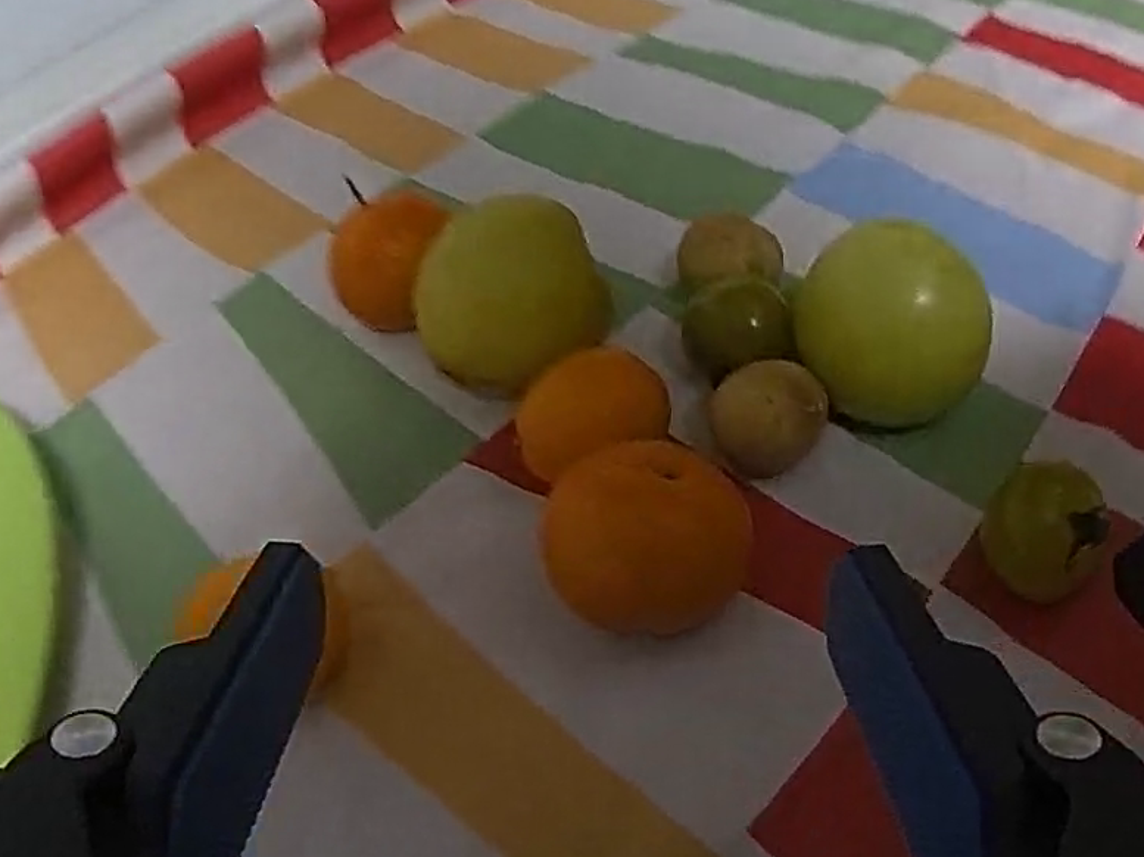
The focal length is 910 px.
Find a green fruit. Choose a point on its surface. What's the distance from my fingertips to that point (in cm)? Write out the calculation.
Where the fingertips would meet: pixel (572, 560), depth ≈ 13.1 cm
Green fruit: pixel (507, 290), depth ≈ 20.9 cm
Ahead = object depth − fingertip depth = 20.9 − 13.1 = 7.8 cm
Right of the fingertips ≈ -1.5 cm
Down from the fingertips ≈ -4.3 cm
Total distance = √(ahead² + right² + down²) = √(7.8² + (-1.5)² + (-4.3)²) = 9.0 cm
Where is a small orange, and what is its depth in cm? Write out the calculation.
Pixel: (645, 530)
Edges: (539, 536), (751, 536)
Size in the image = 751 − 539 = 212 px
Real size ≈ 4.1 cm
Distance from the camera = focal length × real size ÷ size in the image = 910 × 4.1 ÷ 212 = 17.6 cm
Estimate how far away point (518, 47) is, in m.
0.387
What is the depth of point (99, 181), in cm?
33.8
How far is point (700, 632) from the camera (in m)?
0.179
